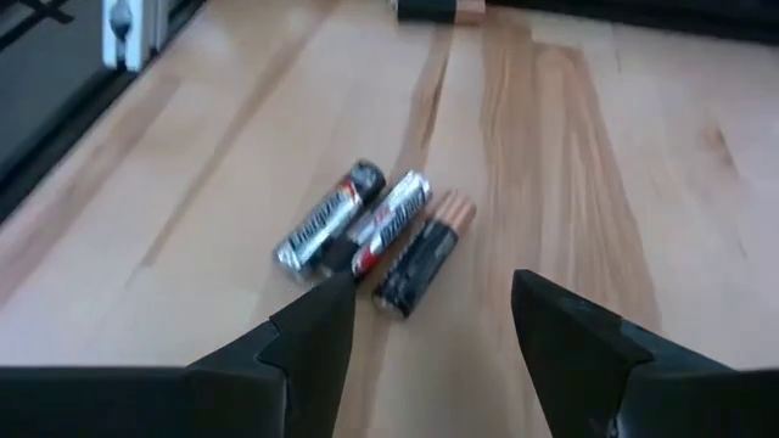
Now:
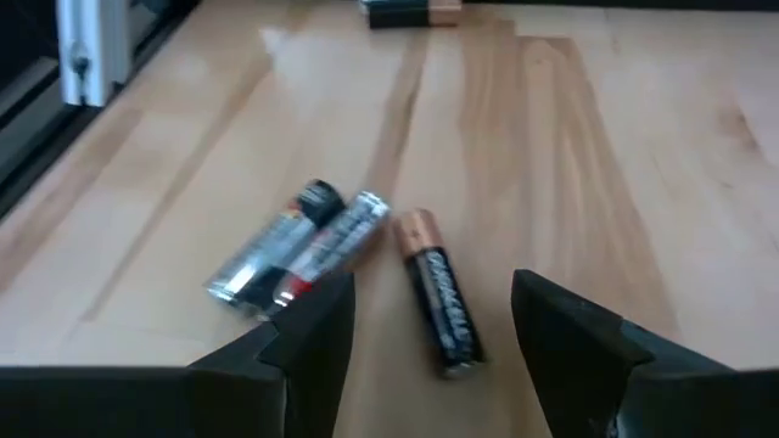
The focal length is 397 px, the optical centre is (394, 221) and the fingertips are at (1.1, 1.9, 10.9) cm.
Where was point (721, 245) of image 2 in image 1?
[699, 245]
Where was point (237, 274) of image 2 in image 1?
[301, 241]
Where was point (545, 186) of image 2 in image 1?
[554, 181]
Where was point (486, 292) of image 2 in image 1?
[501, 273]
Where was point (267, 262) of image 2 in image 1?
[327, 233]
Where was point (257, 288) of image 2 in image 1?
[319, 255]
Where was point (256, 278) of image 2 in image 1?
[319, 246]
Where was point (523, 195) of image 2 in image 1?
[535, 188]
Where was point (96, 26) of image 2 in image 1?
out of view
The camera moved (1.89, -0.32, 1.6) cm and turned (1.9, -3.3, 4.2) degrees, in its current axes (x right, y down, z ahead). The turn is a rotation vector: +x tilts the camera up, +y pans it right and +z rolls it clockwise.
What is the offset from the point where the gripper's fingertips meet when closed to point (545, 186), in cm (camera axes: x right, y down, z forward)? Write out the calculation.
Same point in image 1: (554, 181)
Lens distortion: small
Without the rotation = (554, 181) rotated by (-1.9, 3.3, -4.2) degrees = (578, 181)
Disparity in x = 578 - 545 = 33 px
Pixels from centre = 578 - 394 = 184 px
Depth = (focal length · move right - pixels from centre · move ahead) / disparity = (397 · 1.89 - 184 · 1.6) / 33 = (750.33 - 294.4) / 33 = 455.93 / 33 = 13.8 cm
Right of the camera = (x - centre x) · depth / focal length = (545 - 394) · 13.8 / 397 = 5.2 cm
Down from the camera = (y - centre y) · depth / focal length = (186 - 221) · 13.8 / 397 = -1.2 cm
From the fingertips = (right, down, depth) - fingertips = (5.2, -1.2, 13.8) - (1.1, 1.9, 10.9) = (4.1, -3.1, 2.9) cm
Would closing now pinch that exact spot? no
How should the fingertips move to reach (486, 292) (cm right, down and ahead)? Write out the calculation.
Same point in image 1: (501, 273)
Lens distortion: small
Without the rotation = (501, 273) rotated by (-1.9, 3.3, -4.2) degrees = (531, 278)
Disparity in x = 531 - 486 = 45 px
Pixels from centre = 531 - 394 = 137 px
Depth = (focal length · move right - pixels from centre · move ahead) / disparity = (397 · 1.89 - 137 · 1.6) / 45 = (750.33 - 219.2) / 45 = 531.13 / 45 = 11.8 cm
Right of the camera = (x - centre x) · depth / focal length = (486 - 394) · 11.8 / 397 = 2.7 cm
Down from the camera = (y - centre y) · depth / focal length = (292 - 221) · 11.8 / 397 = 2.1 cm
From the fingertips = (right, down, depth) - fingertips = (2.7, 2.1, 11.8) - (1.1, 1.9, 10.9) = (1.6, 0.2, 0.9) cm
Would closing now pinch that exact spot? maybe
